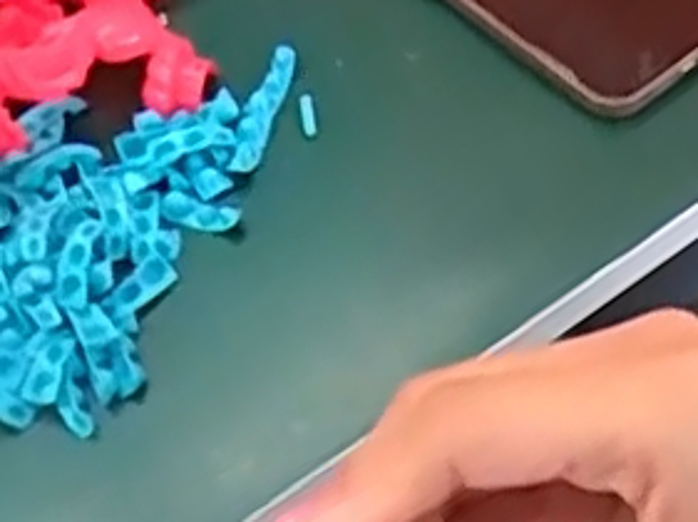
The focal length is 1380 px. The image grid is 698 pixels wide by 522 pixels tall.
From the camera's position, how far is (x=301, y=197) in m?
0.480

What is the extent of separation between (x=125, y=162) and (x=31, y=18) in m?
0.082

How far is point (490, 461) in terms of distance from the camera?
0.230 metres

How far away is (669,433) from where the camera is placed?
225 mm

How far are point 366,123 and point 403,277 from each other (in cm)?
5.9

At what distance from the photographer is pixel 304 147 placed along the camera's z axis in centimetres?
48.9

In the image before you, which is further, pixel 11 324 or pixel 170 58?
pixel 170 58

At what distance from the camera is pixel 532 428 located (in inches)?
9.03

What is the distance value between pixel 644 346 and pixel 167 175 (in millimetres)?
276

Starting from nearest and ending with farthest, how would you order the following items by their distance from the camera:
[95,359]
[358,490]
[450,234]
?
[358,490], [95,359], [450,234]

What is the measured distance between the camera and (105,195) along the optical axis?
1.541 feet

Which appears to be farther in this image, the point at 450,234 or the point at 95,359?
the point at 450,234

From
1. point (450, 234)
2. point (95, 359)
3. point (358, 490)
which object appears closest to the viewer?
point (358, 490)

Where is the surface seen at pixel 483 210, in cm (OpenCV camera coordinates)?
(4.7, -1.8, 48.1)

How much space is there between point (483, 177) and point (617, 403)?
263 mm

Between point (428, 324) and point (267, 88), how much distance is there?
10.5 centimetres

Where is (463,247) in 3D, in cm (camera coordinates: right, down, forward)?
(4.0, -0.5, 47.8)

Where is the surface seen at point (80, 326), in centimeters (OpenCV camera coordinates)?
(-8.3, 2.1, 43.8)

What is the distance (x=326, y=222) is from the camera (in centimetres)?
47.9

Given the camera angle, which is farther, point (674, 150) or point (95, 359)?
point (674, 150)

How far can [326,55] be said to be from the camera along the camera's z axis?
1.677 ft

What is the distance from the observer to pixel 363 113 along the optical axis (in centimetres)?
49.5
